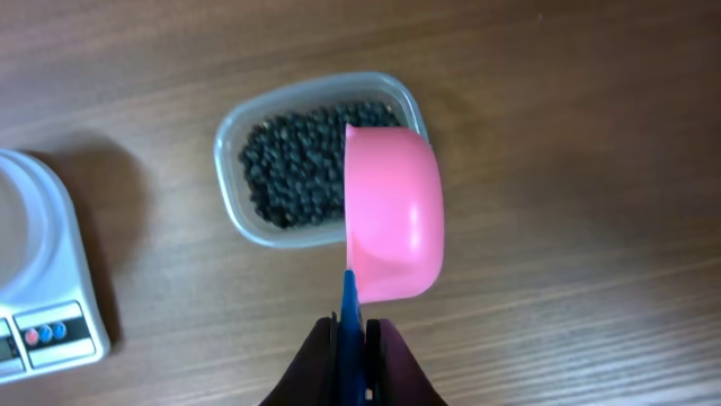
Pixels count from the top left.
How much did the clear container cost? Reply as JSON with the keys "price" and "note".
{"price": null, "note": "The photo can't show what it cost."}
Measure the straight-line distance from the pink plastic scoop at (391, 214) to the spot at (365, 120). Answer in inches. No need to be exact. Digits only.
8
For this image, determine the depth of the spot at (265, 193). Answer in inches. No need to be exact. Digits only.
12
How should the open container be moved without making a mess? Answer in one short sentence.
Keep it level and move it slowly so nothing spills out.
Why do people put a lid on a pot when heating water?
A lid traps heat and steam, so the water boils sooner.
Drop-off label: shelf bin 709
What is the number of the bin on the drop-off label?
Bin 709
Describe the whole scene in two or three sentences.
A clear container of small black bean-like pieces sits on a brown wooden surface, seen from above. A pink scoop-like tool reaches over it from the bottom of the view, where dark gripper parts are visible. Part of a white device with small buttons shows at the left edge.
From the camera's viewpoint, is the pink plastic scoop at (391, 214) closer in than the spot at (131, 231)? Reply YES or NO.
YES
